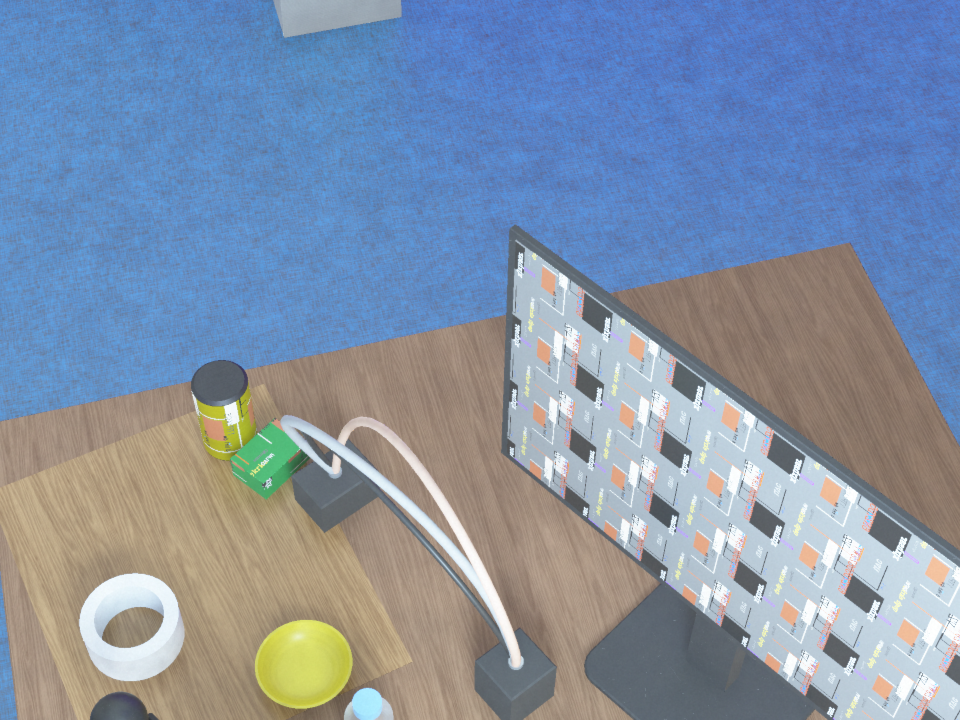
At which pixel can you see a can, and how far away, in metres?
(223,407), 1.888 metres

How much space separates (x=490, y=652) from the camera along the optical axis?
1751mm

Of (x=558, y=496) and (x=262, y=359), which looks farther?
(x=262, y=359)

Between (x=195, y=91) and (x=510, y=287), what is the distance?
2.09 meters

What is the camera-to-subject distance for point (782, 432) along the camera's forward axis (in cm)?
139.5

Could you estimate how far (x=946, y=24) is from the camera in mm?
3667

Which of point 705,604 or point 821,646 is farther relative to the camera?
point 705,604

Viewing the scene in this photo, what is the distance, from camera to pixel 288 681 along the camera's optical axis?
5.922 feet

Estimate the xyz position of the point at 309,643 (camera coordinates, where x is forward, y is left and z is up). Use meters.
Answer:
(1.831, 0.189, -0.315)

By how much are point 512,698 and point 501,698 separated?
2.5 cm

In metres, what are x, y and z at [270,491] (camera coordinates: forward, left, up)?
(1.945, 0.247, -0.155)

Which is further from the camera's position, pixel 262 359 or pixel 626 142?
pixel 626 142

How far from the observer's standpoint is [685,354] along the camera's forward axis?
1438 mm

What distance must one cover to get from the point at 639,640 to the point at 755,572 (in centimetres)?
29.8

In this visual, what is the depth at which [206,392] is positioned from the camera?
6.205ft

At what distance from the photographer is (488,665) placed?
1.74 m

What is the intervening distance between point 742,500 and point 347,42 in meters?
2.32

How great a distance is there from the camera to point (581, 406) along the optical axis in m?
1.63

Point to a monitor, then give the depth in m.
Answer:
(720,525), 1.565 m
